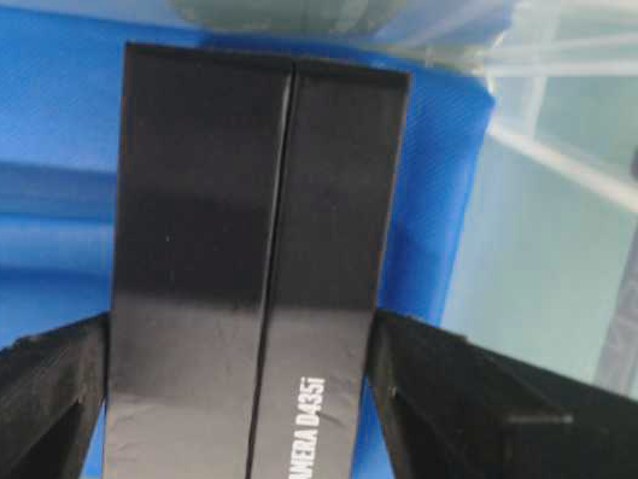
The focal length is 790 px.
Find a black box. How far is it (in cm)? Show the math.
Location: (205, 114)
Edge pixels: (113, 300), (262, 310)
Apparent size = sqrt((262 - 113)^2 + (310 - 300)^2) = 149 px
Physical size: about 2.7 cm
Distance from the camera = focal length * physical size / apparent size = 790 * 2.7 / 149 = 14.3 cm
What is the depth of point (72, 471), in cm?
13.3
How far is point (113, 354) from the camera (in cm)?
14.8
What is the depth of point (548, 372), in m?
0.11
